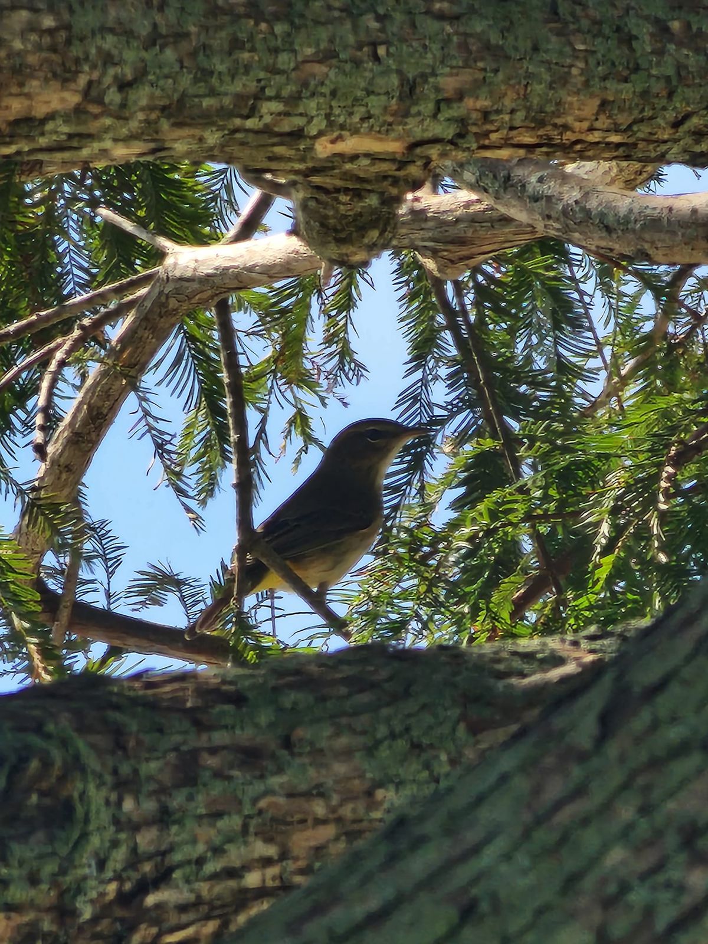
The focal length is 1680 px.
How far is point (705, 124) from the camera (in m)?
0.509
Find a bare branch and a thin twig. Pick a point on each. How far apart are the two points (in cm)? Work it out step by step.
Bare branch: at (237, 443), depth ≈ 65.5 cm
Thin twig: at (490, 399), depth ≈ 67.6 cm
Offset across the image ≈ 10.2 cm
Depth offset = 67.6 − 65.5 = 2.1 cm
Distance = √(offset across the image² + depth offset²) = √(10.2² + 2.1²) = 10.4 cm
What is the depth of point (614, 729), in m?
0.404
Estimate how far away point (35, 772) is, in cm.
45.0
